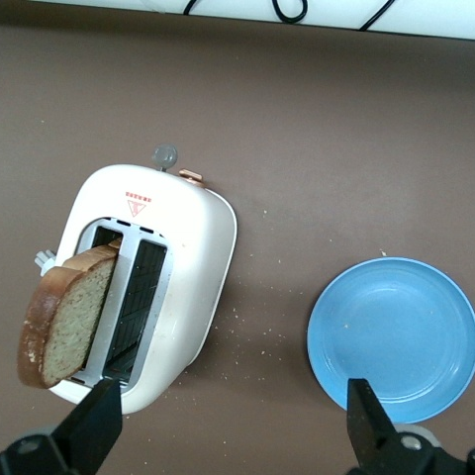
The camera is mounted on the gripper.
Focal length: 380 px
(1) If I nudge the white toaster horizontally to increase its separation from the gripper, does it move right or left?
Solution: Left.
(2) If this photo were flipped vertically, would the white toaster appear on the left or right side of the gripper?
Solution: Left.
